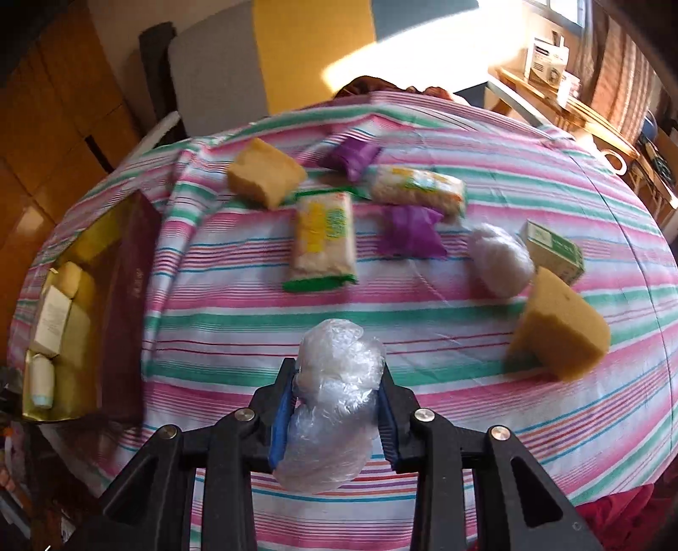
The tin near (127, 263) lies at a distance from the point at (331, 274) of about 24.8 centimeters.
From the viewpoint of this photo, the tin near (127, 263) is 23.9 centimeters away.
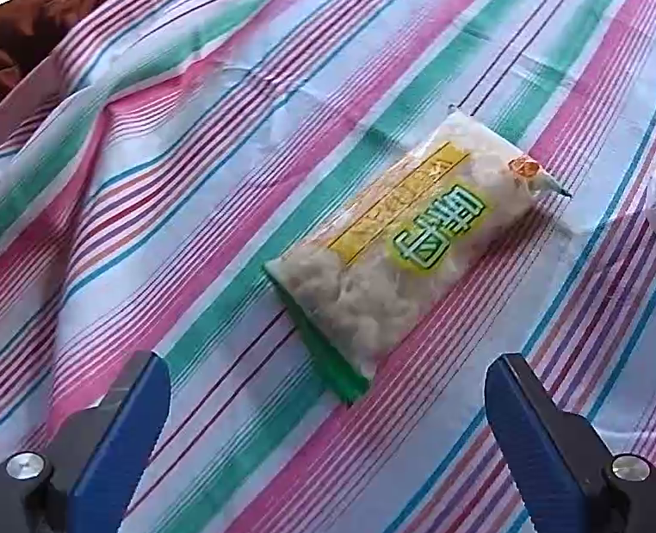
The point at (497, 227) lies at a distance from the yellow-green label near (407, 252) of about 3.1 centimeters.
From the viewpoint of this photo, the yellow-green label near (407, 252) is 16.5 centimeters away.
